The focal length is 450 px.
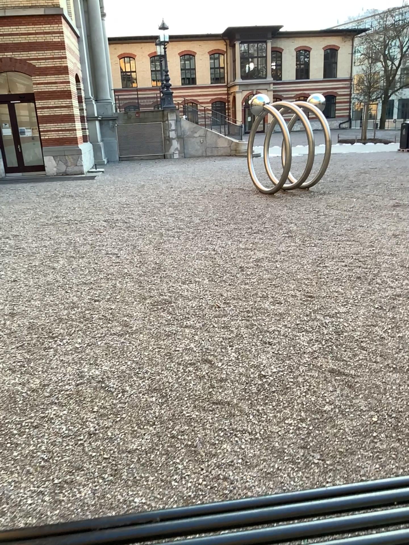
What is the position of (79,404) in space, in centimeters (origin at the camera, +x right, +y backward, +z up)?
(-76, -274, -84)

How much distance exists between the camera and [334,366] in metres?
3.08

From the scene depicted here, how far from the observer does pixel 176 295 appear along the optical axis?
4434mm

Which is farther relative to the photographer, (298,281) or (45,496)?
(298,281)

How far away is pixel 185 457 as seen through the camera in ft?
7.48

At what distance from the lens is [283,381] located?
2.92 m

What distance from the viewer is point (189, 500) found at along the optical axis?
2.00 meters

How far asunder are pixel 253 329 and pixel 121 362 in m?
1.10

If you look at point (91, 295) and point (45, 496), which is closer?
point (45, 496)

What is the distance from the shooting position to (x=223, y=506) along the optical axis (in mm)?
1384

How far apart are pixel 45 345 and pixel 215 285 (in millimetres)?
1825

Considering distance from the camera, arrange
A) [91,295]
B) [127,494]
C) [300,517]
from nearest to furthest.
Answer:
[300,517] → [127,494] → [91,295]

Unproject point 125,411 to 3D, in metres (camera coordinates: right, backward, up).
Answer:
(-0.46, -2.67, -0.85)

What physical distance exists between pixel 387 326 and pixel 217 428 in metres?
1.87

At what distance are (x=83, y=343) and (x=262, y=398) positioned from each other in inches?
60.5

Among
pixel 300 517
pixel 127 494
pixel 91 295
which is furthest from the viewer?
pixel 91 295

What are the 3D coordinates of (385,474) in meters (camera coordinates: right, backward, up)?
(0.84, -2.09, -0.97)

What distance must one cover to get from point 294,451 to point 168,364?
1.17m

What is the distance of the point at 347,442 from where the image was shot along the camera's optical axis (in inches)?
91.9

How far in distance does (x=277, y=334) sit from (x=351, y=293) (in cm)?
114

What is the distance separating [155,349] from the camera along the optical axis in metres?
3.40

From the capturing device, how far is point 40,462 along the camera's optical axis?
2.29 meters
